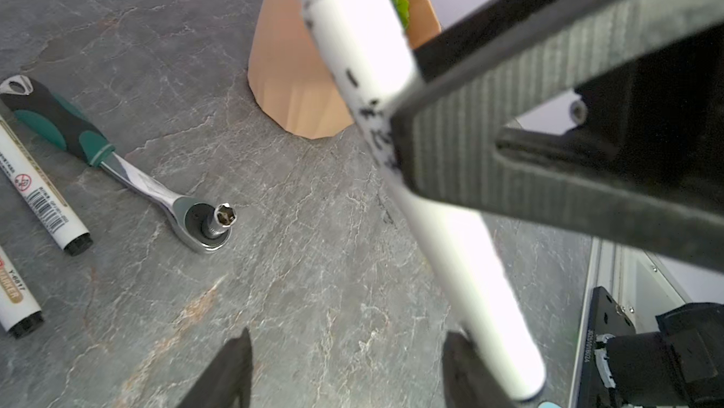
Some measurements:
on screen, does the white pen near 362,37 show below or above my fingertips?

above

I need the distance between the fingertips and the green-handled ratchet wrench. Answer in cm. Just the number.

16.3

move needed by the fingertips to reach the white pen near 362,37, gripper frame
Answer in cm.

right 0.4, then up 7.7, then back 0.6

